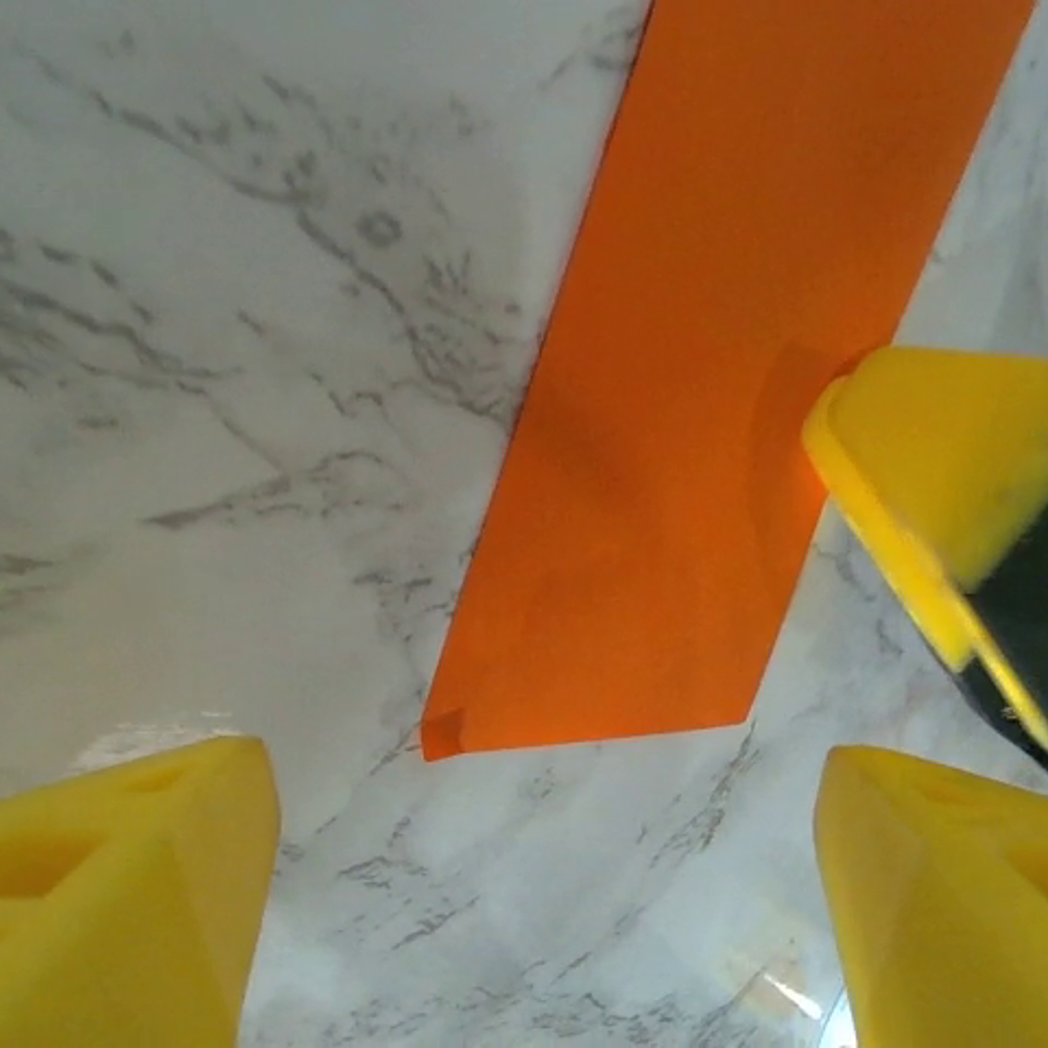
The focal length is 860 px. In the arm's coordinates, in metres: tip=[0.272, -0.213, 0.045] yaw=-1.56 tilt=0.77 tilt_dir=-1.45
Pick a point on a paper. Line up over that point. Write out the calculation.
Paper: pixel (739, 372)
Spot straight below the gripper: (371, 655)
Gap right in the image ≈ 0.078 m
Gap up in the image ≈ 0.026 m
Image right, in the arm's axes = (cos(yaw), sin(yaw)) = (cos(-1.56), sin(-1.56)) = (0.011, -1.000)
Image up, in the arm's axes = (-sin(yaw), cos(yaw)) = (1.000, 0.011)
Move = gap right × image right + gap up × image up = 0.078 × (0.011, -1.000) + 0.026 × (1.000, 0.011) = (0.027, -0.078) m
Goal = tip + move = (0.272, -0.213) + (0.027, -0.078) = (0.299, -0.291) m
Length of the move = √(0.027² + (-0.078)²) = 0.083 m
Lined up already (within 0.02 m)? 0.083 ≥ 0.02, so no
